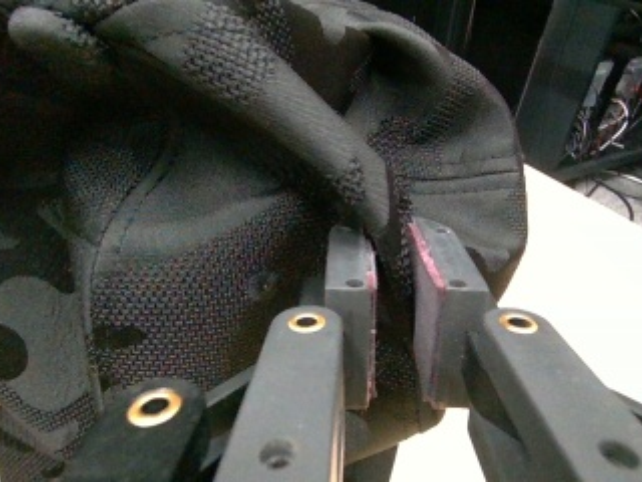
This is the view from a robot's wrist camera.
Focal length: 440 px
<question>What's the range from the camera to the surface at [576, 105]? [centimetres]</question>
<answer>Maybe 136.4 centimetres.</answer>
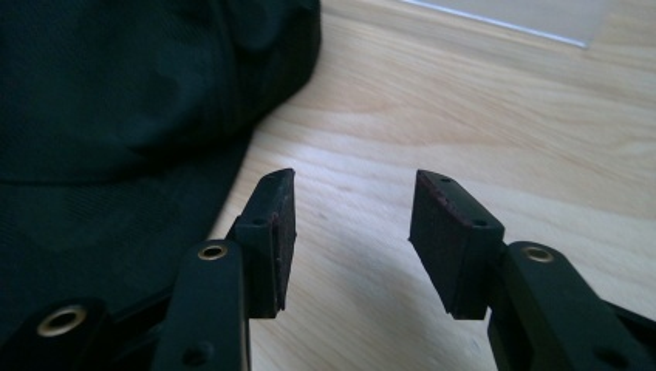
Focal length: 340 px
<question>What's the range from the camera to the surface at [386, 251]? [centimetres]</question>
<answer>Maybe 13.7 centimetres.</answer>
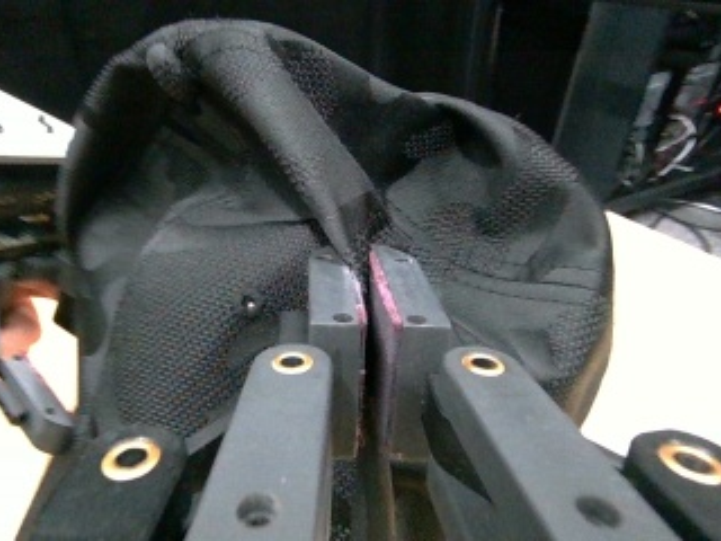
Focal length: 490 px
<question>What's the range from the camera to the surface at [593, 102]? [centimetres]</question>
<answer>Maybe 142.6 centimetres.</answer>
